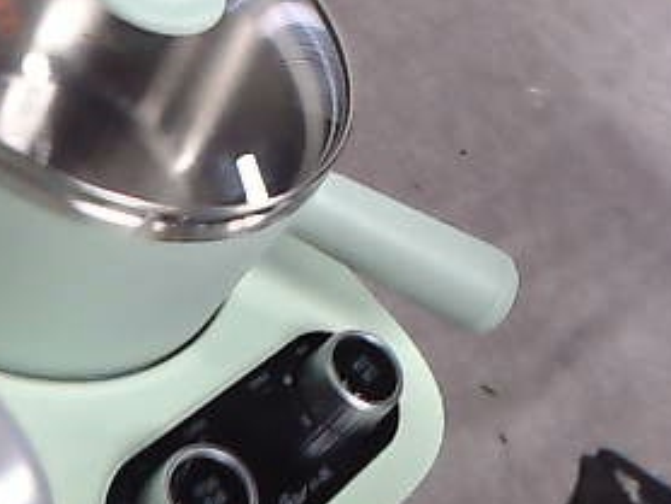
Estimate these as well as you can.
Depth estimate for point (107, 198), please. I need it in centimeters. 27.6 cm
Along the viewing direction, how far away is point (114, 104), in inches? 11.7 in
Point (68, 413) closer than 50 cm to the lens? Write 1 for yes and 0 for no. 1
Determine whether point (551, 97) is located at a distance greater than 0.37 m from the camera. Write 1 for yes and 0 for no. 1
